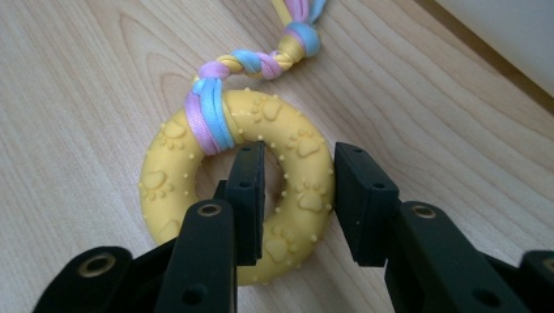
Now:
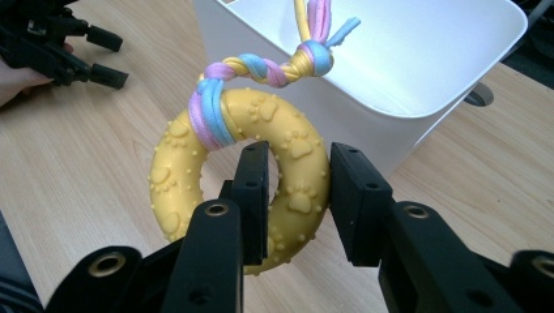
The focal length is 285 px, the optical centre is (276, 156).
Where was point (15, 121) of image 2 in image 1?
out of view
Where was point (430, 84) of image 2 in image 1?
out of view
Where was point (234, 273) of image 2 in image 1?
on the gripper
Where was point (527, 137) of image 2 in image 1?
out of view
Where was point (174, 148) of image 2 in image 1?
moved
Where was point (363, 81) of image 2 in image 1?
out of view
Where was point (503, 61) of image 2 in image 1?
out of view
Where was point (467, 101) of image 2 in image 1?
out of view
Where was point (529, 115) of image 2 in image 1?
out of view
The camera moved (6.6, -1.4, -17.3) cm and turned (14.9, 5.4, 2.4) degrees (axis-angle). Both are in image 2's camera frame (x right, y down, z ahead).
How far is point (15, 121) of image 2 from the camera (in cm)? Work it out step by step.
Match in image 1: out of view, so can't triangulate
Depth by eye ≈ 33.9 cm
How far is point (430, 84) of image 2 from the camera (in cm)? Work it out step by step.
Match in image 1: out of view, so can't triangulate
Depth by eye ≈ 30.9 cm
